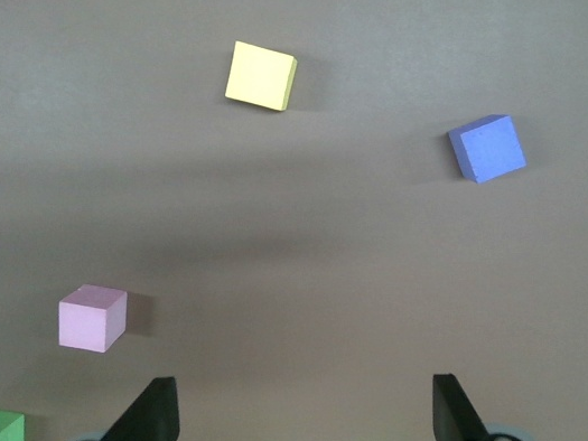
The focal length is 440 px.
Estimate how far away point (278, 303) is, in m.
0.60
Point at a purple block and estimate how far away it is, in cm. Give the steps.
Location: (92, 313)
Opposite edges: (91, 349), (94, 285)
Apparent size = sqrt((94 - 91)**2 + (349 - 285)**2) = 64 px
Physical size ~ 8.5 cm
Distance from the camera = focal length * physical size / apparent size = 440 * 8.5 / 64 = 58.4 cm
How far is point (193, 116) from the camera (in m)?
0.54
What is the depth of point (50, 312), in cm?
60.9
